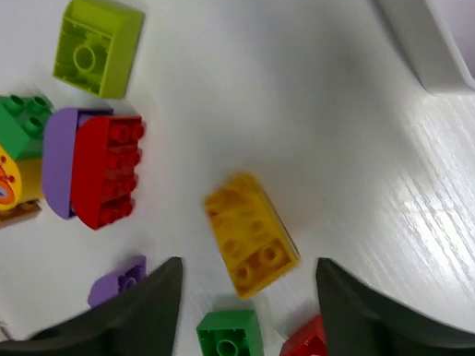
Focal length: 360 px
1. To slide the purple curved brick at (63, 124) away from the yellow brick at (258, 249), which way should I push it, left or right, from the camera's view?
A) right B) left
B) left
2. If your eyes travel down the frame, which of the purple curved brick at (63, 124) or the yellow brick at (258, 249) is the final one they meet?
A) the purple curved brick B) the yellow brick
B) the yellow brick
3. Should a planner that only sees the left half of the picture be able to grasp the purple curved brick at (63, 124)?
A) no B) yes
B) yes
